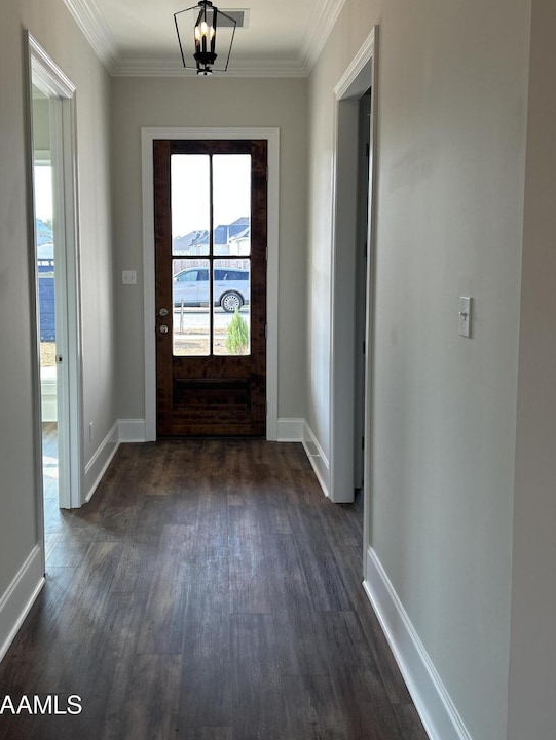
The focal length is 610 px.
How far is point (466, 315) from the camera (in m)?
1.598
